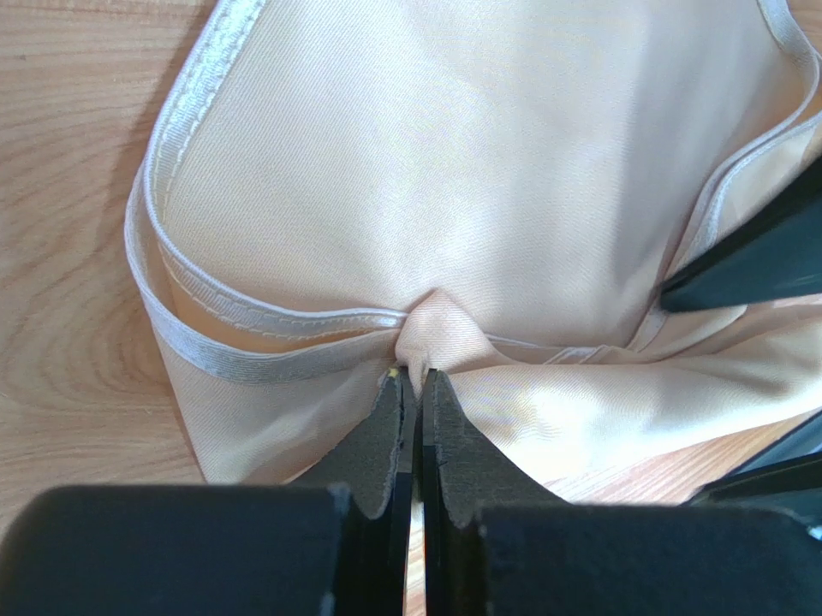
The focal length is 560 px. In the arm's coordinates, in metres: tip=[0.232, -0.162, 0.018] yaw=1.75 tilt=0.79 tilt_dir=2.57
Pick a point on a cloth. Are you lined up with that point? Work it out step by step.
Cloth: at (438, 176)
Going straight down, the gripper lands at: (395, 367)
Error right in the image ≈ 0.014 m
Error up in the image ≈ 0.053 m
Image right, in the arm's axes = (cos(yaw), sin(yaw)) = (cos(1.75), sin(1.75)) = (-0.178, 0.984)
Image up, in the arm's axes = (-sin(yaw), cos(yaw)) = (-0.984, -0.178)
Move = error right × image right + error up × image up = 0.014 × (-0.178, 0.984) + 0.053 × (-0.984, -0.178) = (-0.055, 0.004) m
Target = tip + move = (0.232, -0.162) + (-0.055, 0.004) = (0.177, -0.158) m
Distance to move = √((-0.055)² + 0.004²) = 0.055 m
Lined up (within 0.02 m)? 0.055 ≥ 0.02, so no
